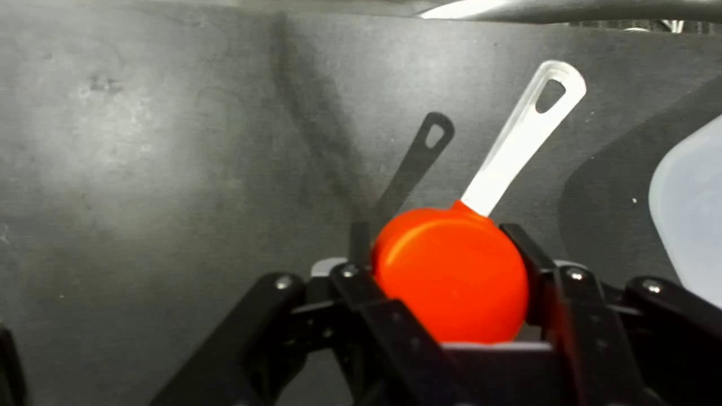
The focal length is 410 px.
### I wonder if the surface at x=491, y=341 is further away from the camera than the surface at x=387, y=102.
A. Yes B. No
B

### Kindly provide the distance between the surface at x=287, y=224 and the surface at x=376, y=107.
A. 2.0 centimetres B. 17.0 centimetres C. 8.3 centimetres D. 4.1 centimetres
C

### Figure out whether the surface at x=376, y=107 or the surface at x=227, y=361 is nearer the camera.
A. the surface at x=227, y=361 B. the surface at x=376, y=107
A

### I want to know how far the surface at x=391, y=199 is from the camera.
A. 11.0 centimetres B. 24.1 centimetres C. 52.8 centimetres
B

